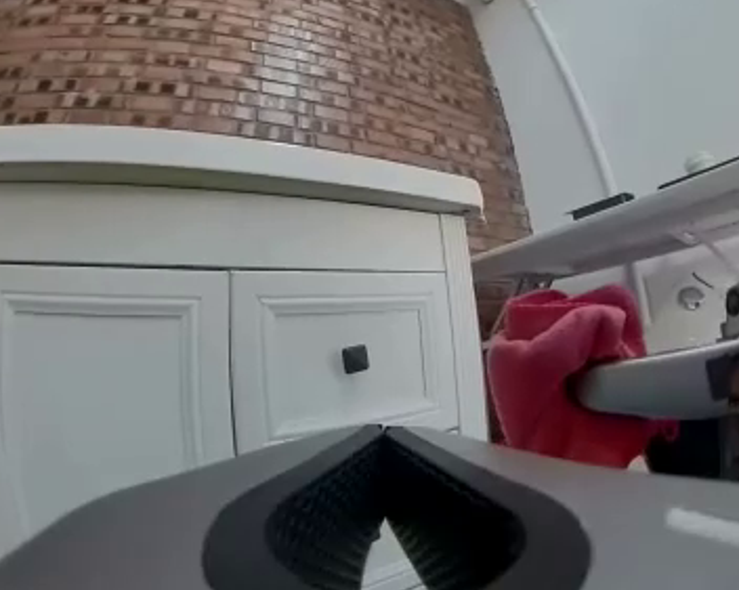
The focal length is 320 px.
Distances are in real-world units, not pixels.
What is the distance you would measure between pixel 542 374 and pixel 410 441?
0.279ft

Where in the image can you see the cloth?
(557,374)

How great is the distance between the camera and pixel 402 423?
398 millimetres

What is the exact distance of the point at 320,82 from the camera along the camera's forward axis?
0.975m

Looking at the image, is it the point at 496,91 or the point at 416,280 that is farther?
the point at 496,91

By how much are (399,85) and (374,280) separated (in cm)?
111.1

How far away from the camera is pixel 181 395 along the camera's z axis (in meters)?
0.300

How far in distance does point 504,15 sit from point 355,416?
2080 mm

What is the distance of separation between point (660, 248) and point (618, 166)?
47.9 centimetres

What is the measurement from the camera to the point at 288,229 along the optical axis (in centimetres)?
37.2

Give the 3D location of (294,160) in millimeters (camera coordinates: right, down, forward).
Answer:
(-88, -156, 345)

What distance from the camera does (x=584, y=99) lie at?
40.60 inches

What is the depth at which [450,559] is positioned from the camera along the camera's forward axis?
0.075 metres

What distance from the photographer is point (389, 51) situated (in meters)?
1.143

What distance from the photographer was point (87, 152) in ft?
0.808

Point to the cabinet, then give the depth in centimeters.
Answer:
[137,366], 28.6 centimeters

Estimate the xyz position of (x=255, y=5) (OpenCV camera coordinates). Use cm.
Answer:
(-45.2, -111.7, 90.7)

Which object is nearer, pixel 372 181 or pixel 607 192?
pixel 372 181
